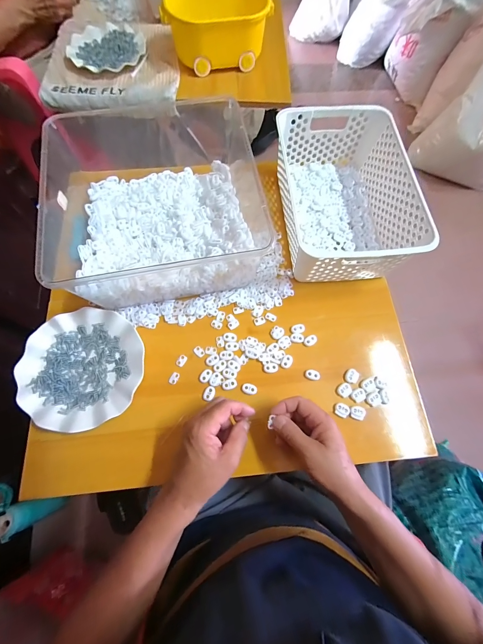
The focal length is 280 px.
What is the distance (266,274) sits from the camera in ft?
1.639

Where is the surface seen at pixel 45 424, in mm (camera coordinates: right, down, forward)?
(-279, 145, 394)

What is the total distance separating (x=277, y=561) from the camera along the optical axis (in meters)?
0.316

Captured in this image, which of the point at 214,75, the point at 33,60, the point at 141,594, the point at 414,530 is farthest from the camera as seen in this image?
the point at 33,60

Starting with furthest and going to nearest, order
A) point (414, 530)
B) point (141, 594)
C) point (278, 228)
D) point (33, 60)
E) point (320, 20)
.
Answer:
point (320, 20) → point (33, 60) → point (414, 530) → point (278, 228) → point (141, 594)

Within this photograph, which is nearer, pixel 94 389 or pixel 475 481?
pixel 94 389

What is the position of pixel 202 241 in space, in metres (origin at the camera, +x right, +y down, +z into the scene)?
(-0.065, -0.135, 0.463)

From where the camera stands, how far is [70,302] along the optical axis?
1.590 feet

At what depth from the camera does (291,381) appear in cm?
44.1

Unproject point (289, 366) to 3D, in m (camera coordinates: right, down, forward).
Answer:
(0.077, 0.071, 0.446)

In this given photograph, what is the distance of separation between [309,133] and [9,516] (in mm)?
1021

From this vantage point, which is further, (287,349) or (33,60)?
(33,60)

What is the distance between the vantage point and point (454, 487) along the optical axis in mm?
617

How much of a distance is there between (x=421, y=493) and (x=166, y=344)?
0.662 metres

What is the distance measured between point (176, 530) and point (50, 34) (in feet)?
3.924

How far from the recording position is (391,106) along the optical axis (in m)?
1.445

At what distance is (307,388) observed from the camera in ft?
1.434

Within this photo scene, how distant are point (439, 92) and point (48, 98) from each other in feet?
5.229

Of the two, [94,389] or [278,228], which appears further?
[278,228]

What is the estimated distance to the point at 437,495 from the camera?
614 millimetres

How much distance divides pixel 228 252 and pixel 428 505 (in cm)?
68.7

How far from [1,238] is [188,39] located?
657 millimetres

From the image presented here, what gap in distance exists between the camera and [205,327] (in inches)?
18.41
